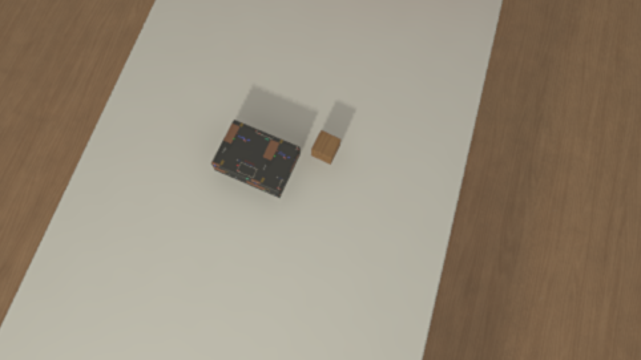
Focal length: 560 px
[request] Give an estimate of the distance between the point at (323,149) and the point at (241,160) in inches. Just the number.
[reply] 4.4
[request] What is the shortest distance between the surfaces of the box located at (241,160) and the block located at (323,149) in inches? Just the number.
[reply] 0.6
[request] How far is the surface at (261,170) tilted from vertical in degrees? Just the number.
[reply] 90
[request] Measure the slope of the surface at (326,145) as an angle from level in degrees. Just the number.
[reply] 1
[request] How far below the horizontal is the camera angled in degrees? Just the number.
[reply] 75
